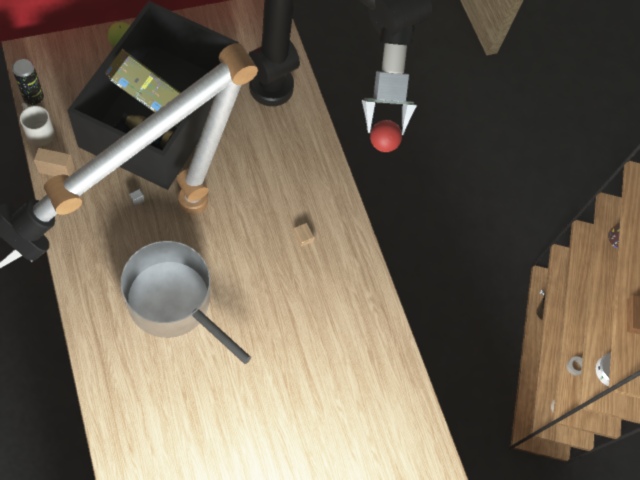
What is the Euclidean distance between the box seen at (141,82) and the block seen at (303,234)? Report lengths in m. 0.53 m.
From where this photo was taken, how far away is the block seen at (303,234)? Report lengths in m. 2.07 m.
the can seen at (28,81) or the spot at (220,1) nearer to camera The can seen at (28,81).
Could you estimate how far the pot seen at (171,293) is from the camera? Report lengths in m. 1.99 m.
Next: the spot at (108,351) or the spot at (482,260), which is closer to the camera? The spot at (108,351).
